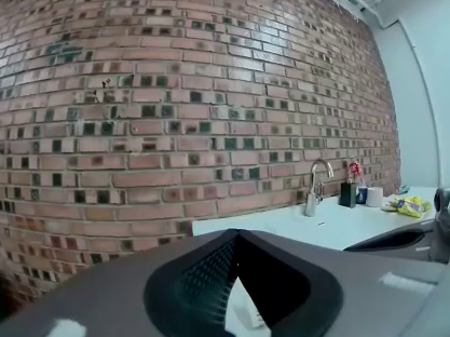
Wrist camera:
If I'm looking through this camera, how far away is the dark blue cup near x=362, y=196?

73.9 cm.

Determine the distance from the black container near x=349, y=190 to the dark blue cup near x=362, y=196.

12.3 cm.

